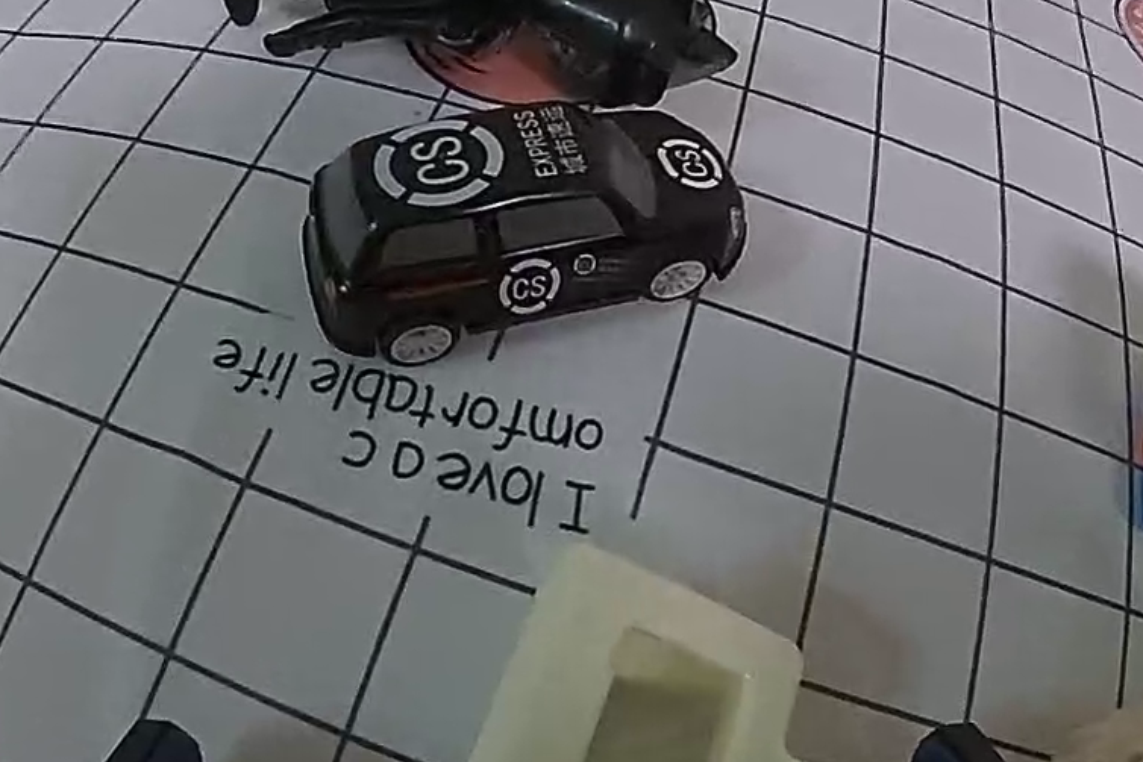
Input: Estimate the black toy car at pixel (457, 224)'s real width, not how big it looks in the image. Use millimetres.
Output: 34mm.
